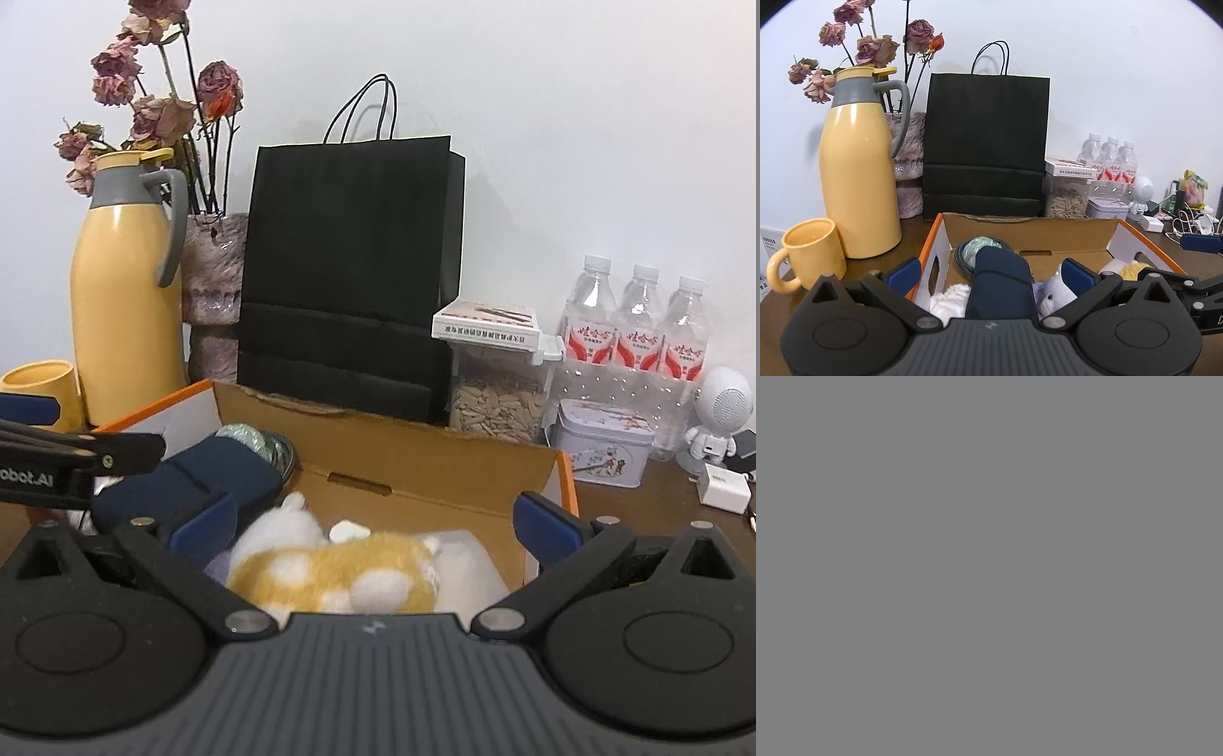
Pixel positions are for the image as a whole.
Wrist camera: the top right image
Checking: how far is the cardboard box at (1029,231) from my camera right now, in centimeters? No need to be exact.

35 centimeters.

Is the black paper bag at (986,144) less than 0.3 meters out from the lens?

No.

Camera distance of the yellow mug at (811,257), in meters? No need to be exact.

0.20 meters.

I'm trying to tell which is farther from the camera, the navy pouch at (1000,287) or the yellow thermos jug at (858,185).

The yellow thermos jug.

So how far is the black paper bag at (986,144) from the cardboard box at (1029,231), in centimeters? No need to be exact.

20 centimeters.

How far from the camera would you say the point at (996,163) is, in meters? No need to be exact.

0.44 meters.

